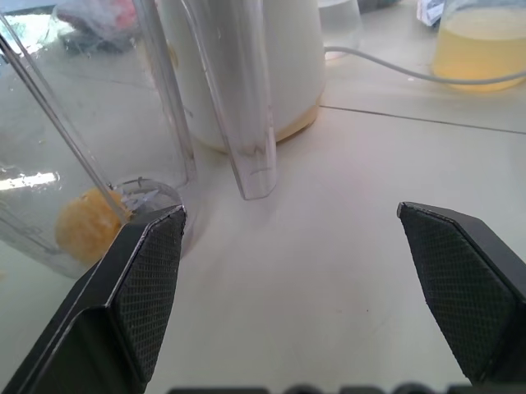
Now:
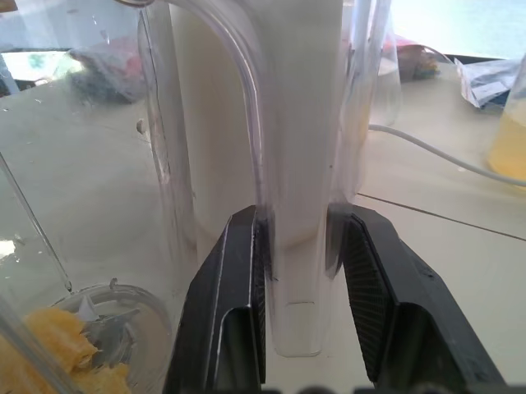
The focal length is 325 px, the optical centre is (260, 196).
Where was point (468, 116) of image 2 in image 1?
[423, 36]
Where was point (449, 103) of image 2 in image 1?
[408, 25]
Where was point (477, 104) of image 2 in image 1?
[430, 23]
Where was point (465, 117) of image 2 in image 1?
[420, 36]
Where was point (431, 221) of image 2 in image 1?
[382, 119]
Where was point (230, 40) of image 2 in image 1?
out of view
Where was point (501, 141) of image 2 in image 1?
[440, 49]
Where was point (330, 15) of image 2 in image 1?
out of view
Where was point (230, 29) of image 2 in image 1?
out of view
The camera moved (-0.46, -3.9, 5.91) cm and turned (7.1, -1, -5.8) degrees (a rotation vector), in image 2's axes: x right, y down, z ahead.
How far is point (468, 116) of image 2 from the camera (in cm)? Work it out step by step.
Same point in image 1: (423, 36)
Lens distortion: small
With the camera's turn undone = (423, 36) rotated by (-7.1, 1, 5.8) degrees = (435, 99)
Disparity in x = 435 - 468 = -33 px
Pixels from centre = 435 - 260 = 175 px
Depth = (focal length × move right - pixels from centre × move ahead) / disparity = (325 × (-0.46) - 175 × 5.91) / (-33) = (-149.5 - 1034.25) / (-33) = -1183.75 / (-33) = 35.9 cm
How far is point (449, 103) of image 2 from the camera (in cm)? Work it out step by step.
Same point in image 1: (408, 25)
Lens distortion: small
With the camera's turn undone = (408, 25) rotated by (-7.1, 1, 5.8) degrees = (421, 87)
Disparity in x = 421 - 449 = -28 px
Pixels from centre = 421 - 260 = 161 px
Depth = (focal length × move right - pixels from centre × move ahead) / disparity = (325 × (-0.46) - 161 × 5.91) / (-28) = (-149.5 - 951.51) / (-28) = -1101.01 / (-28) = 39.3 cm
